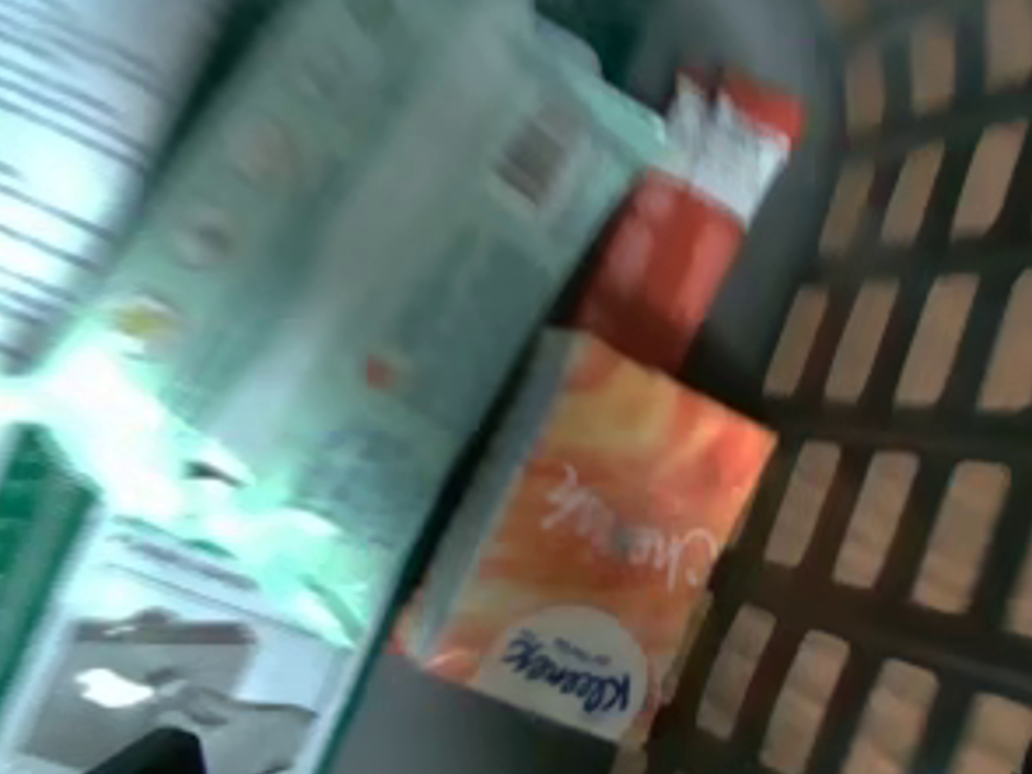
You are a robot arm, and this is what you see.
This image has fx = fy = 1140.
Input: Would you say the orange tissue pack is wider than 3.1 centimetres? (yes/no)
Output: yes
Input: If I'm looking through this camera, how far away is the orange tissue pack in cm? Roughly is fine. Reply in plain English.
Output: 22 centimetres.
